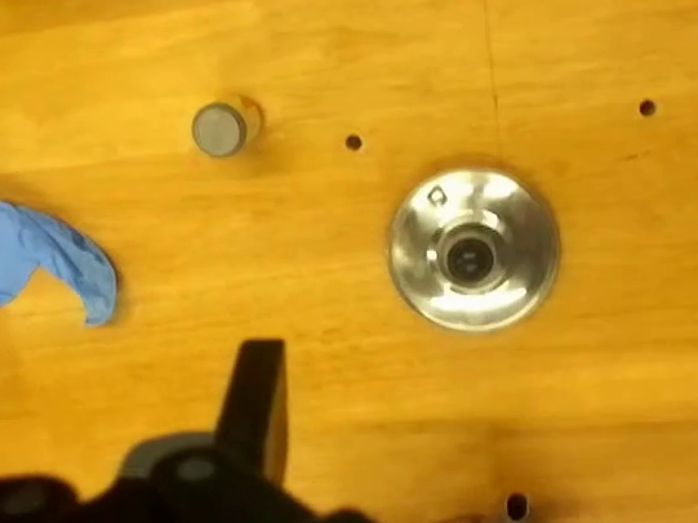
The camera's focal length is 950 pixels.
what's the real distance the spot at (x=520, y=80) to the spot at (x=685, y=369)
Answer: 7.4 inches
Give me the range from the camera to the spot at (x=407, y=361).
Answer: 21.8 inches
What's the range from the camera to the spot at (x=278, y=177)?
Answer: 21.3 inches
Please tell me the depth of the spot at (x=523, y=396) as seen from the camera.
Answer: 21.6 inches
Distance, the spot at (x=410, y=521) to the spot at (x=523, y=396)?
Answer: 4.2 inches
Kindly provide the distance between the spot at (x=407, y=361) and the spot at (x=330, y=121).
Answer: 5.8 inches
